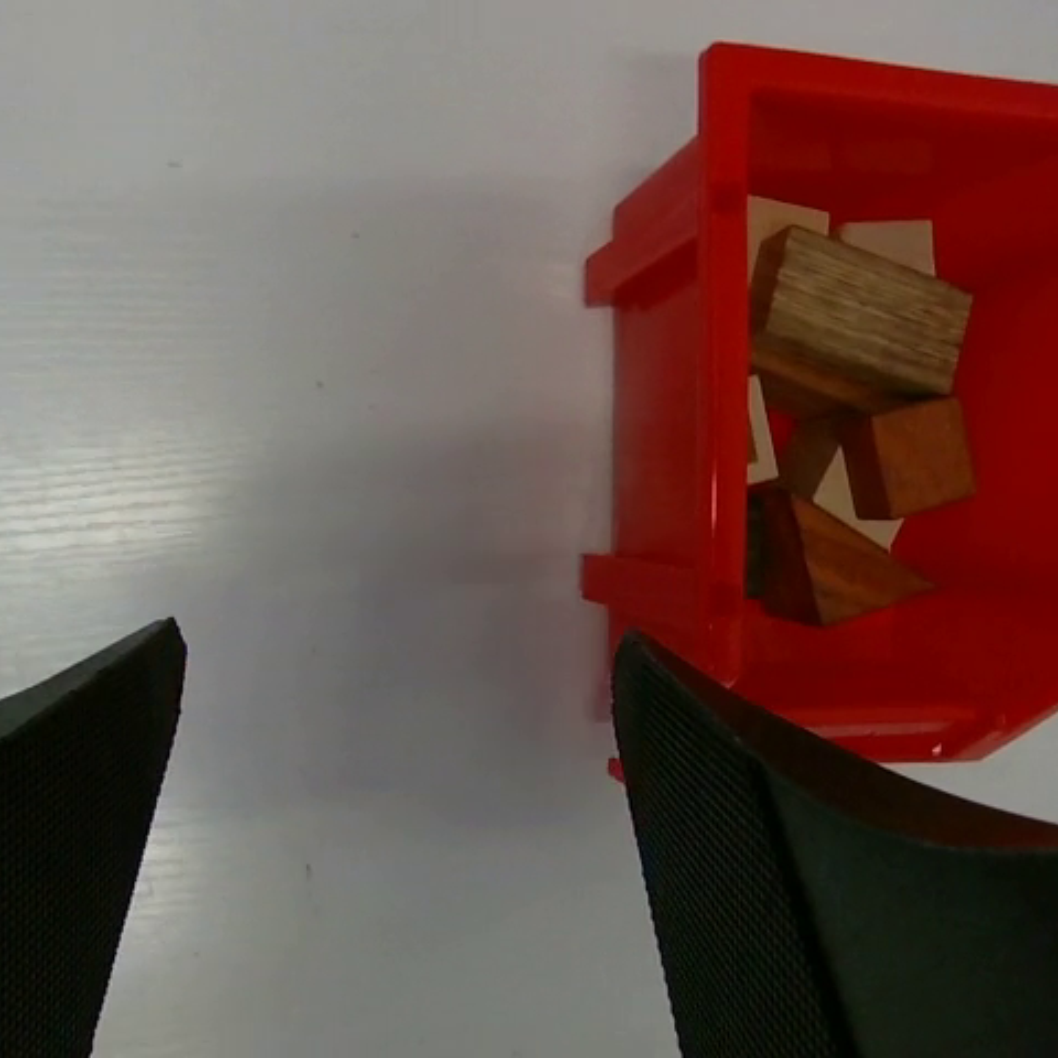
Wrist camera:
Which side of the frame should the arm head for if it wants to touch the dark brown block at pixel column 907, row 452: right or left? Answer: Right.
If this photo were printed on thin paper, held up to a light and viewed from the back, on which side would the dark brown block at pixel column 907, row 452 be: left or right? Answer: Left.
